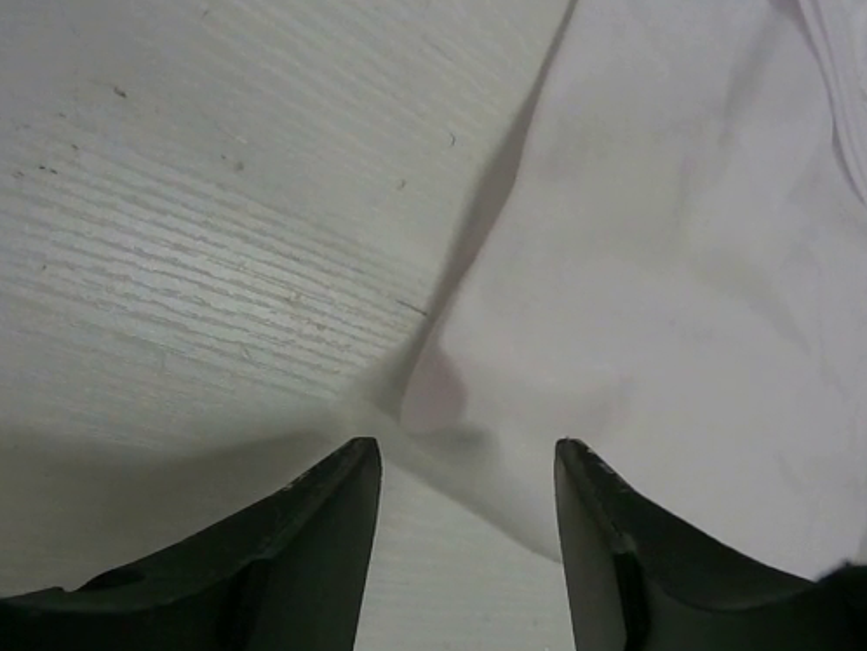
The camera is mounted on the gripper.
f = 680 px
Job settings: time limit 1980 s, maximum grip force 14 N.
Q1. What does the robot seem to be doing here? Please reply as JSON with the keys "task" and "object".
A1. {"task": "handling cloth, possibly to grasp or fold it", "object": "white fabric"}

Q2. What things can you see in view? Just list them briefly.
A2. White fabric, pale wood-grained surface, two dark gripper fingers

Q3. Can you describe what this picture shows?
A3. Two dark gripper fingers hover over a piece of white fabric lying on a pale, wood-grained surface with a few dark specks.

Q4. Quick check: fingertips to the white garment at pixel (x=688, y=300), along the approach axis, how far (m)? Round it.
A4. Close to 0.10m.

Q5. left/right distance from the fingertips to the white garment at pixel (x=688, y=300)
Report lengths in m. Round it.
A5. For the white garment at pixel (x=688, y=300): 0.08m right.

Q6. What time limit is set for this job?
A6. The time limit is 1980 s.

